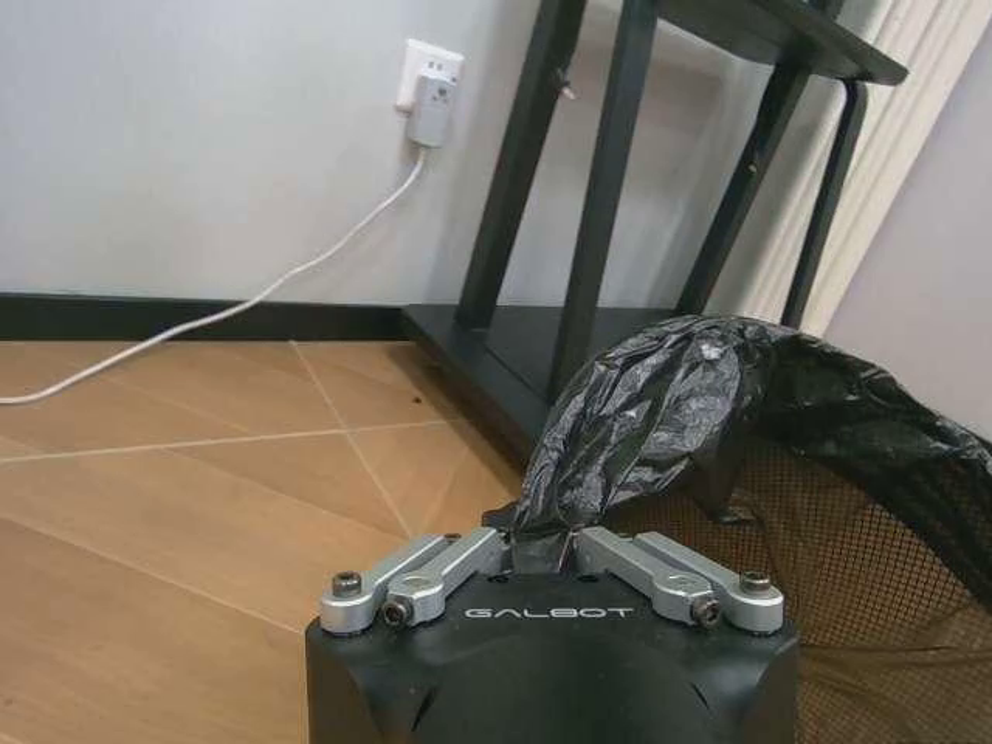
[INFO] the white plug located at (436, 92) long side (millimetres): 89
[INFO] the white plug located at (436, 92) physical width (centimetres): 5.1
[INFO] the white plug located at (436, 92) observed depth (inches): 31.3
